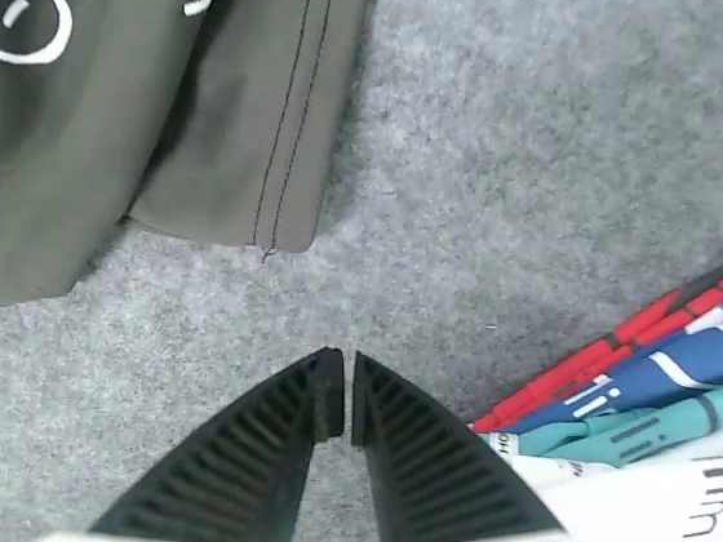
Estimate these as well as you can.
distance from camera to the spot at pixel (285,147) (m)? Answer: Around 0.192 m
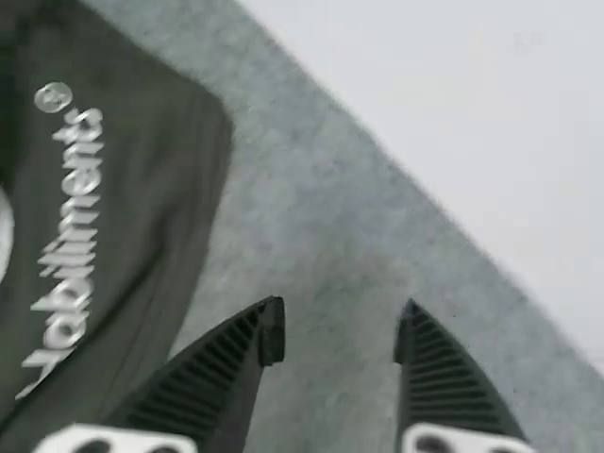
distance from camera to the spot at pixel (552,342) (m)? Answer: Around 0.390 m
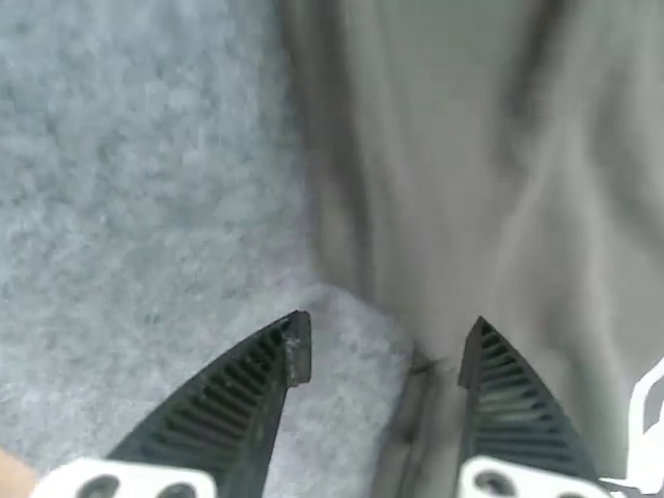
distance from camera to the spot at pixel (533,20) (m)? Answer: Around 0.135 m
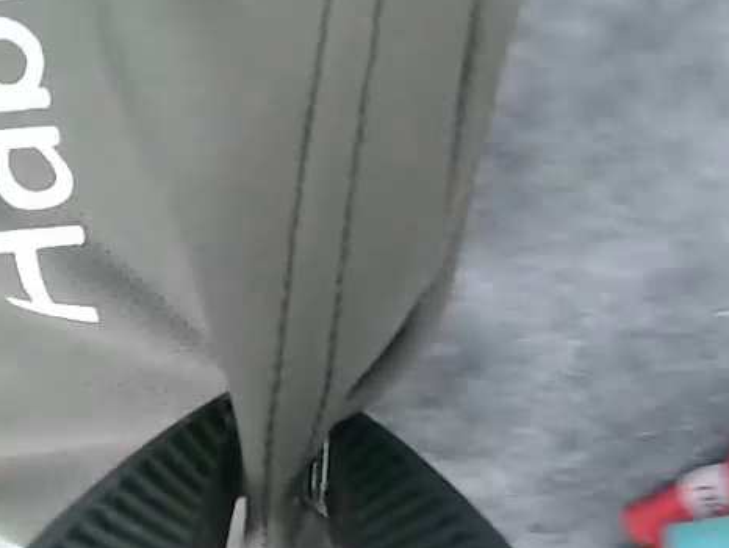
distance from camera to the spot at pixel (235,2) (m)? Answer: Around 0.113 m
